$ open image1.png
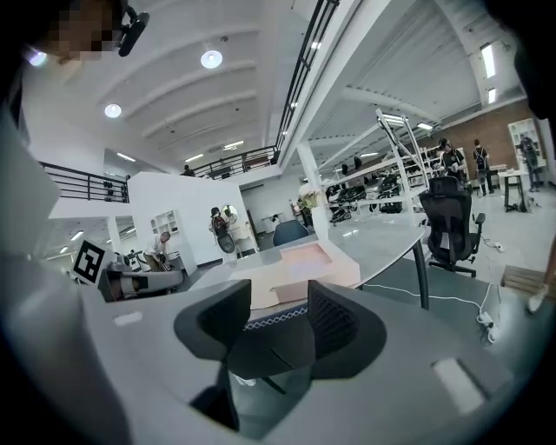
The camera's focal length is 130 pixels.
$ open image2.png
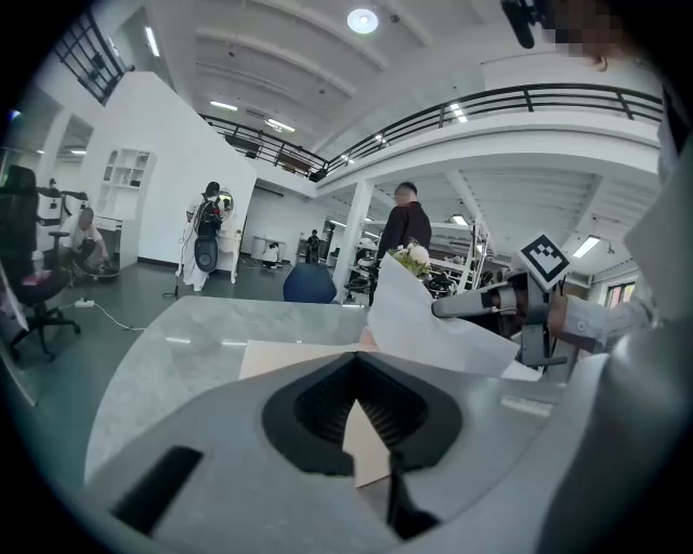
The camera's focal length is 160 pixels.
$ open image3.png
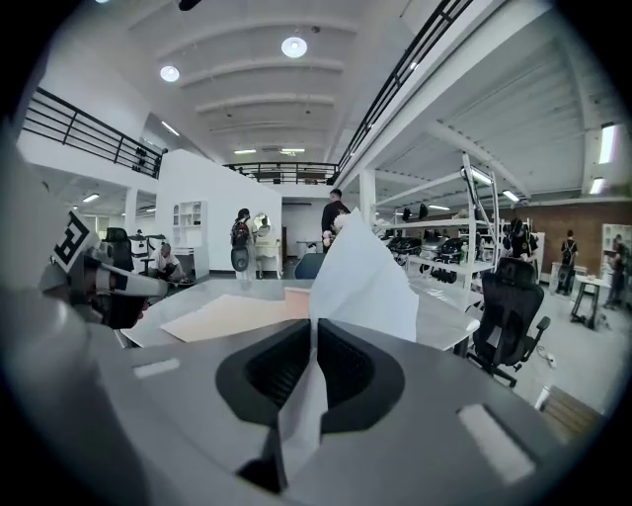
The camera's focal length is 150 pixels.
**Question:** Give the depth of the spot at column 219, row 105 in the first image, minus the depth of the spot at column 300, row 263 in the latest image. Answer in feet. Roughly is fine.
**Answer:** 9 ft

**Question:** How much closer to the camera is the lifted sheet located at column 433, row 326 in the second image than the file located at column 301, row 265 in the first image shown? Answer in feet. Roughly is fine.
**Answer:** 1 ft

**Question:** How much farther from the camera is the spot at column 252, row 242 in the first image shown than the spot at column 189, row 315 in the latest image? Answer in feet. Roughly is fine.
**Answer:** 10 ft

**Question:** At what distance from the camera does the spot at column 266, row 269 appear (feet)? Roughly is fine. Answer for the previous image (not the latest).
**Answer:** 14 ft

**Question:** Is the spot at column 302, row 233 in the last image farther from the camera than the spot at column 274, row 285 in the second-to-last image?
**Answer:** Yes

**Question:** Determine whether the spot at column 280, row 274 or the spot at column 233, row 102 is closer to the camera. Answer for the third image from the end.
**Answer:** The spot at column 280, row 274

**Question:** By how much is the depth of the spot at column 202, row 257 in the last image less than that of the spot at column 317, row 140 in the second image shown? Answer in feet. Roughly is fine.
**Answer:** 9 ft

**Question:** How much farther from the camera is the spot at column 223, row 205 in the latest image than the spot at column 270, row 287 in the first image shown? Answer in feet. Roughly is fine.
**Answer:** 10 ft

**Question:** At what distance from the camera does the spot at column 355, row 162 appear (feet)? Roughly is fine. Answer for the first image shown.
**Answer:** 7 ft

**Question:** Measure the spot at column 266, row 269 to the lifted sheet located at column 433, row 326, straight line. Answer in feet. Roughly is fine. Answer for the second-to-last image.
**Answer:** 15 ft

